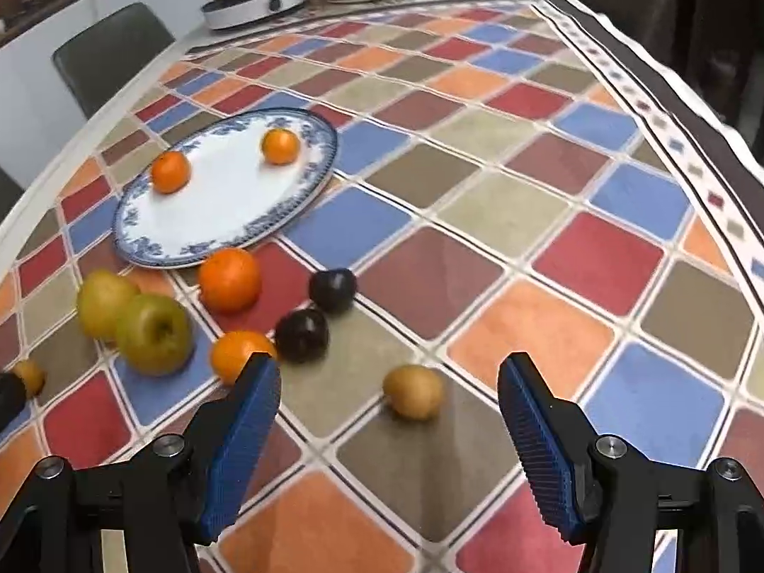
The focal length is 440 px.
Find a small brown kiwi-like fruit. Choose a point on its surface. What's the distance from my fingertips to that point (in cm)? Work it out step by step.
Where the fingertips would meet: pixel (392, 363), depth ~ 12.9 cm
Small brown kiwi-like fruit: pixel (415, 389), depth ~ 18.4 cm
Ahead = object depth - fingertip depth = 18.4 - 12.9 = 5.5 cm
Right of the fingertips ~ 1.1 cm
Down from the fingertips ~ 2.8 cm
Total distance = sqrt(ahead**2 + right**2 + down**2) = sqrt(5.5**2 + 1.1**2 + 2.8**2) = 6.3 cm
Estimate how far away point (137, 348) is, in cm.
20.7
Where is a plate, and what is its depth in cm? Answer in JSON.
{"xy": [234, 200], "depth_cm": 34.1}
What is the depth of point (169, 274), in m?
0.294
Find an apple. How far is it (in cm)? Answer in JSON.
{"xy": [156, 328], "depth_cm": 21.3}
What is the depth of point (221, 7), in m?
0.755
